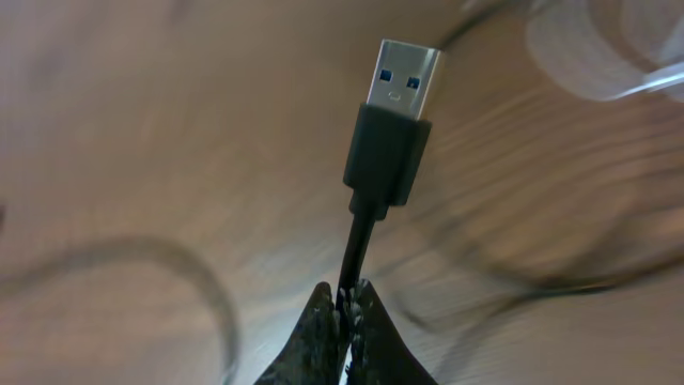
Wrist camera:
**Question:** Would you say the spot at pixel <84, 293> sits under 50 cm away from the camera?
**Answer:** Yes

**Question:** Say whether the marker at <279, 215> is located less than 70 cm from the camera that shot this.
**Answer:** I can't spot any marker.

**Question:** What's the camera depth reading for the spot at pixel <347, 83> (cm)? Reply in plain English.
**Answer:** Close to 28.0 cm.

